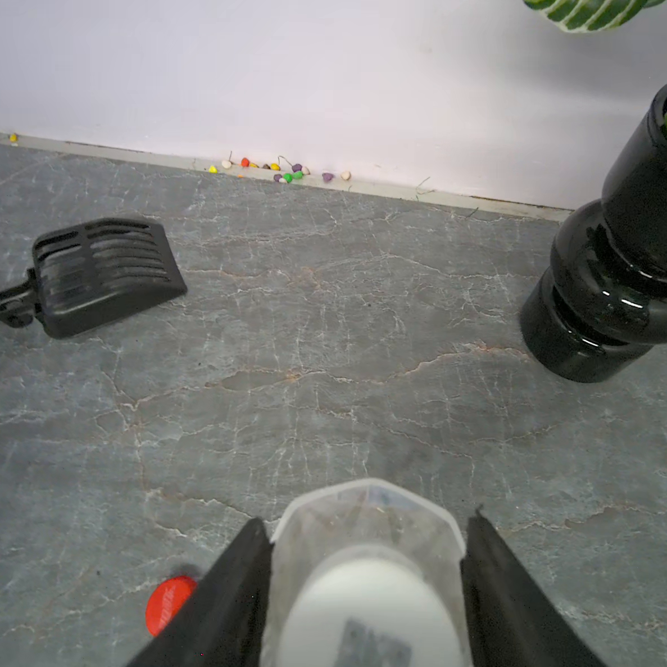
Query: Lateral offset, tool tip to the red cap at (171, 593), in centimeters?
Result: 11.9 centimeters to the left.
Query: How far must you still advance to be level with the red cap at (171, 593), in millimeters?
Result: 76 millimeters.
